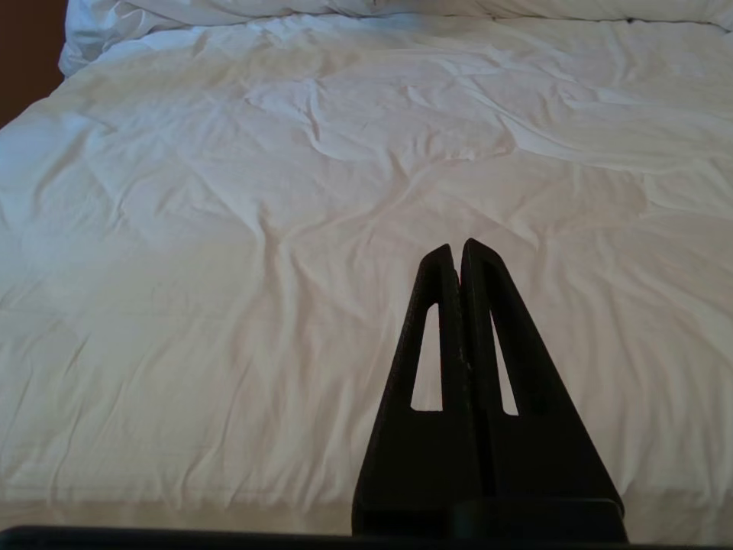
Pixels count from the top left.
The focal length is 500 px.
Q: How far apart, point to point, are point 610,236 and the bed at 230,268? Answer in a sentence.
A: It comes to 42.3 centimeters.
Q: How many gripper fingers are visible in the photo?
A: There are two gripper fingers visible.
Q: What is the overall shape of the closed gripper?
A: Tapered, roughly triangular
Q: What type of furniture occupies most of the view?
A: A bed
Q: Which lies at the greater depth: point 578,91 or the bed at 230,268? Answer in a sentence.
A: Point 578,91 is further.
